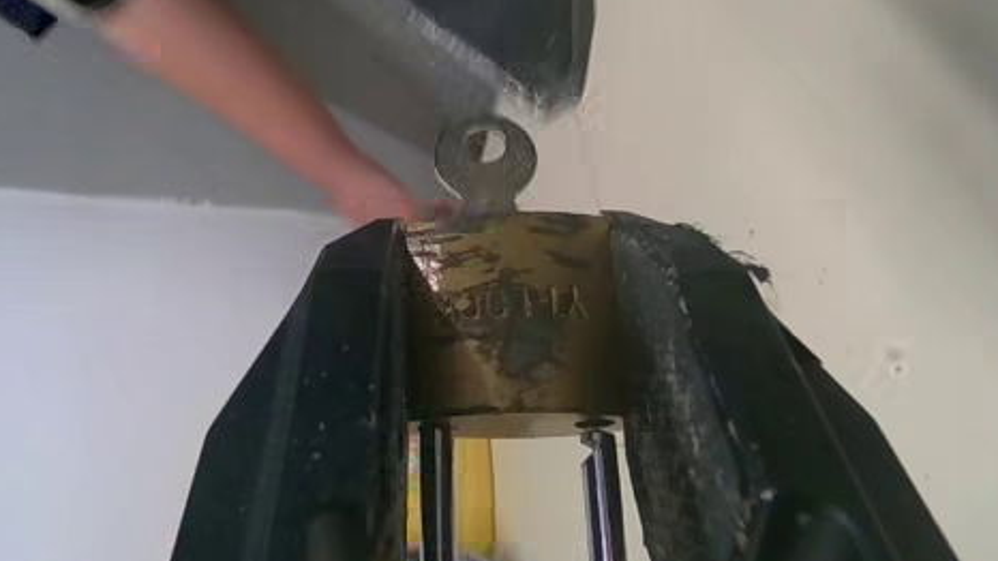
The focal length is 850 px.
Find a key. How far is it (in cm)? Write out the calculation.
Position in the image: (485, 165)
Edges: (435, 164), (536, 164)
Size in pixels = 536 − 435 = 101 px
Actual size ≈ 1.4 cm
Depth = focal length × actual size ÷ size in pixels = 850 × 1.4 ÷ 101 = 11.8 cm
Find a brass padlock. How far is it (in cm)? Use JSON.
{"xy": [510, 322], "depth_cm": 9.1}
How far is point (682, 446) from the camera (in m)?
0.07
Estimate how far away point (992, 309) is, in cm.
18.7
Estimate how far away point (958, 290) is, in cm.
19.7
